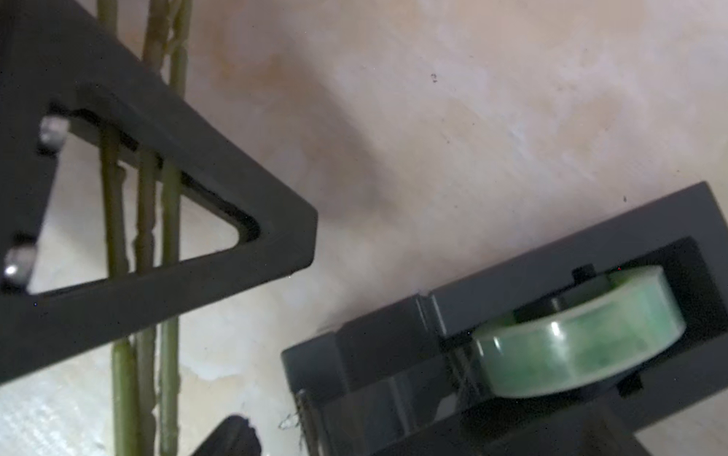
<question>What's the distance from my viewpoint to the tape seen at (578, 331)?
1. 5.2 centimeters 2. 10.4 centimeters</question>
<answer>2. 10.4 centimeters</answer>
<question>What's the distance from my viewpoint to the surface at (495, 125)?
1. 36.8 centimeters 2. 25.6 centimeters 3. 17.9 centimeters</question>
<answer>3. 17.9 centimeters</answer>
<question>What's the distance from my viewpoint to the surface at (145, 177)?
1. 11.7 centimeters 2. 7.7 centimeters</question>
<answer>1. 11.7 centimeters</answer>
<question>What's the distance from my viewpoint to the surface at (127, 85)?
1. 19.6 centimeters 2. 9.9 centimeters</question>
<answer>2. 9.9 centimeters</answer>
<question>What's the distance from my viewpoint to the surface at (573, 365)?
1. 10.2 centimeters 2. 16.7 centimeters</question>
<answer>1. 10.2 centimeters</answer>
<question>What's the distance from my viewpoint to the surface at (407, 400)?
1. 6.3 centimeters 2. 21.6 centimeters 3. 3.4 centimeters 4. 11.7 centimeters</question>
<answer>4. 11.7 centimeters</answer>
